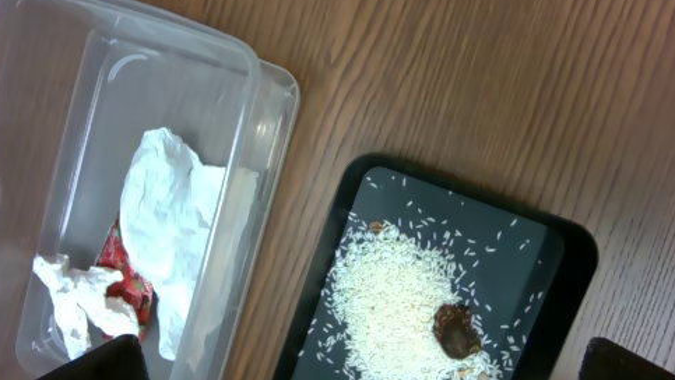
more remote of the surface at x=102, y=363 and the brown scrap at pixel x=456, y=333 = the brown scrap at pixel x=456, y=333
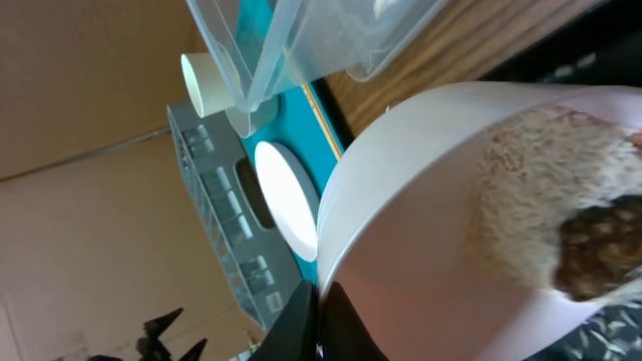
more remote of the brown scrap at pixel x=602, y=241 and the surface at x=294, y=240 = the surface at x=294, y=240
